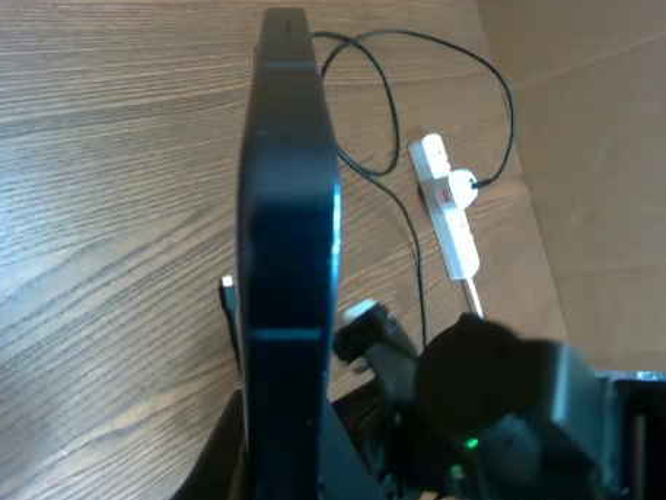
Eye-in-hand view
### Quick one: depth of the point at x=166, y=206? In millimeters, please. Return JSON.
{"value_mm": 372}

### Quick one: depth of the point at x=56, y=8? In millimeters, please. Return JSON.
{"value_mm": 327}

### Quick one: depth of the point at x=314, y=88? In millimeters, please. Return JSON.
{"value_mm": 69}

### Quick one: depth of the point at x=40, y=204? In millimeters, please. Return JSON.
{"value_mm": 300}

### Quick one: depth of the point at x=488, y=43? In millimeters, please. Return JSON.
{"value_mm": 947}

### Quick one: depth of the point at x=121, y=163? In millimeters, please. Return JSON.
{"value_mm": 348}

